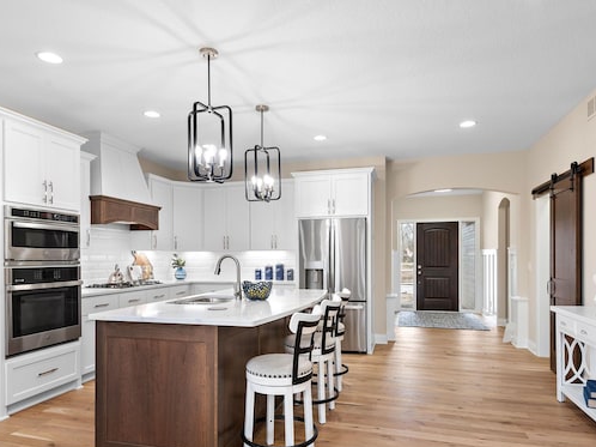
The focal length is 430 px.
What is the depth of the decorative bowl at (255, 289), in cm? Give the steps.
Endpoints: (242, 290), (271, 290)
Actual size ≈ 22.8 cm
Size in pixels = 271 − 242 = 29 px
Depth = focal length × actual size / size in pixels = 430 × 22.8 / 29 = 338.1 cm
